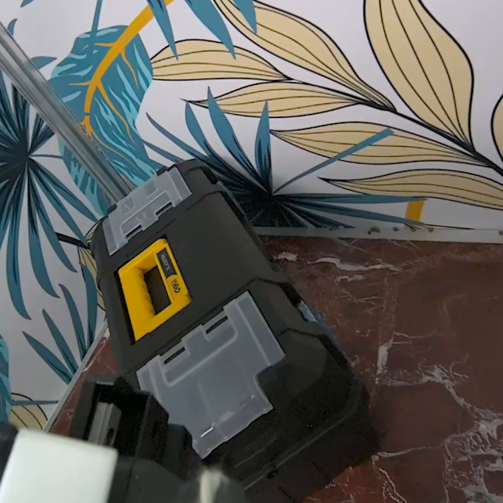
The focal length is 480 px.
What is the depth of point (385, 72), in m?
0.507
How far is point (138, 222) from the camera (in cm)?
62.8
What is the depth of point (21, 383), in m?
0.783
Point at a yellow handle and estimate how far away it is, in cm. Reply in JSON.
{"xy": [157, 257], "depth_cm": 56.3}
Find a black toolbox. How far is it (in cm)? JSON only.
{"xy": [218, 337], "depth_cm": 43.5}
